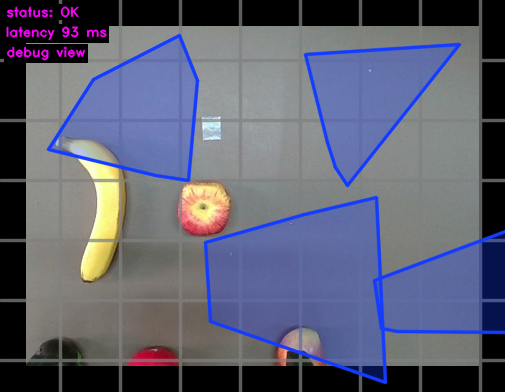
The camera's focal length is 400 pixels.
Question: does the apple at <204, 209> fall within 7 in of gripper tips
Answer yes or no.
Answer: No

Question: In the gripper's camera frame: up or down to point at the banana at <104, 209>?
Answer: Up, toward the banana at <104, 209>.

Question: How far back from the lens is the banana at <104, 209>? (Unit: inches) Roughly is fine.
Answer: Close to 19 in.

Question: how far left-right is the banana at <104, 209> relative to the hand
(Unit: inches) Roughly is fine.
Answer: Should be 4 in to the left.

